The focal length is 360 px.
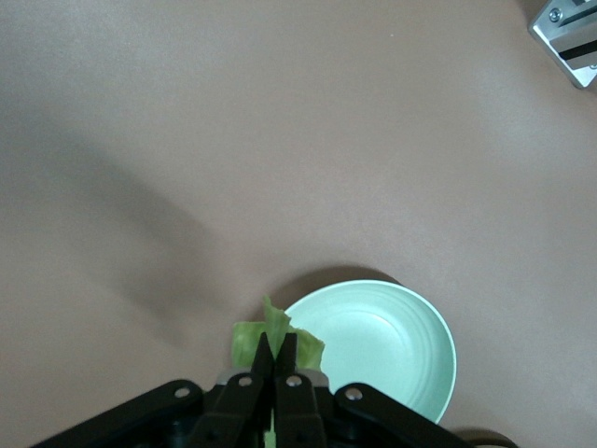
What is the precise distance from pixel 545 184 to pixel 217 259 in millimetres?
320

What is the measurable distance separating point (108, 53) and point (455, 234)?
0.331m

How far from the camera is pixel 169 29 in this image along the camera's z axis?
271 mm

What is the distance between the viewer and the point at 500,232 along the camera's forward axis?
1.156 feet

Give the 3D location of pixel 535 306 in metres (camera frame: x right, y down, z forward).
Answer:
(0.246, 0.082, 0.375)

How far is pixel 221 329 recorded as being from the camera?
32.0cm

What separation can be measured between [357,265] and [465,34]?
0.731 feet

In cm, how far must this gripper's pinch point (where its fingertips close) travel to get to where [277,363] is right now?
3.4

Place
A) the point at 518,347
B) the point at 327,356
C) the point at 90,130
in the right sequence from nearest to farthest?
the point at 90,130, the point at 327,356, the point at 518,347

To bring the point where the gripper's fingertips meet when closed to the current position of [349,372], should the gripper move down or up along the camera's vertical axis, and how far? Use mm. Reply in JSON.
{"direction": "down", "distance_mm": 77}

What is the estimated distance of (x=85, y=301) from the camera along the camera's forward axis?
11.61 inches

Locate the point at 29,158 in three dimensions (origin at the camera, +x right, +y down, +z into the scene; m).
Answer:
(-0.205, -0.053, 0.270)

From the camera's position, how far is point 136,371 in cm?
31.3

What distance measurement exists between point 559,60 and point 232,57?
29.2 cm

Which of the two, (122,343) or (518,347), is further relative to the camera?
(518,347)

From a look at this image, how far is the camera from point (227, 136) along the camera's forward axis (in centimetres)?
29.2

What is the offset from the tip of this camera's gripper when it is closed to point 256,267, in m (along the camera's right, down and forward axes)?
(-0.028, -0.028, 0.152)

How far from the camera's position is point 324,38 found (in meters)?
0.292

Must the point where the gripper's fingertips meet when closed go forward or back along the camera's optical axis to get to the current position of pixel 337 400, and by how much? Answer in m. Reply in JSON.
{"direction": "back", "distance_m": 0.056}

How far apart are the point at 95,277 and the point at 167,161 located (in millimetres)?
112

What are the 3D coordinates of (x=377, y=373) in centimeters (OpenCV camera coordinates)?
(7.4, 14.3, 35.2)

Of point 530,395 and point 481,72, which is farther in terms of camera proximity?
point 530,395

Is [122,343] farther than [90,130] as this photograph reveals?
Yes

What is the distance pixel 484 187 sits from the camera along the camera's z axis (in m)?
0.341

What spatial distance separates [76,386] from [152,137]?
22.1 cm

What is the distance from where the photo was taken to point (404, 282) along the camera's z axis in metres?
0.344

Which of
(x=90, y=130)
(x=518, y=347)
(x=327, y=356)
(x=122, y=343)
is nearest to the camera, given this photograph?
(x=90, y=130)
